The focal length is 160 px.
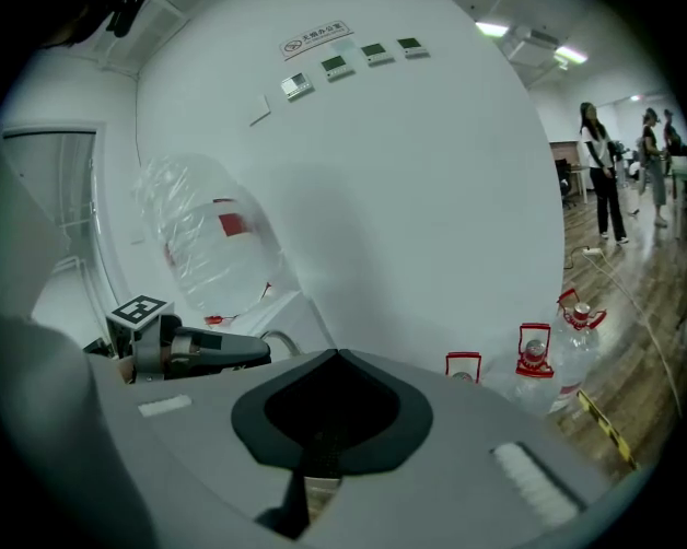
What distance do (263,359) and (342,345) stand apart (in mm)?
470

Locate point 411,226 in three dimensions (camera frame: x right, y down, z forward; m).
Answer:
(0.186, -0.129, 0.420)

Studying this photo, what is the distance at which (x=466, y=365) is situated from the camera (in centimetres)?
37.5

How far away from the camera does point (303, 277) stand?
521 mm

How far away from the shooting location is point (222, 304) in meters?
0.344

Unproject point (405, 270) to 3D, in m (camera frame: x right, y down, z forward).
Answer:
(0.180, -0.011, 0.464)

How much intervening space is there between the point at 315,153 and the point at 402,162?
235 millimetres

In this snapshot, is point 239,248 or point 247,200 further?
point 247,200

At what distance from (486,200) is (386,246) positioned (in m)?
0.322

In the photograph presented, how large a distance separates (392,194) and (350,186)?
112mm

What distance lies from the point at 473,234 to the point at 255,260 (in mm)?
601

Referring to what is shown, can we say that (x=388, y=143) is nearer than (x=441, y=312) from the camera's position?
Yes

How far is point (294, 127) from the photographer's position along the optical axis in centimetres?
37.1

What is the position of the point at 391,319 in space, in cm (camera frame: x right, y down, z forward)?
(15.7, 15.1, 52.6)

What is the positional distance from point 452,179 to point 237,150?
0.656 m

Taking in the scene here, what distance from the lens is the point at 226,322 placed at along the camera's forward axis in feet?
1.175

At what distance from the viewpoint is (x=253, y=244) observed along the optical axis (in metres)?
0.396

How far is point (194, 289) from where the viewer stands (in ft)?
0.997

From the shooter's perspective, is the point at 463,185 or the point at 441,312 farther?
the point at 441,312

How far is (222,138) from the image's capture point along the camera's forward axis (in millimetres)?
396

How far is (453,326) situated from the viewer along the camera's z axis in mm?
500
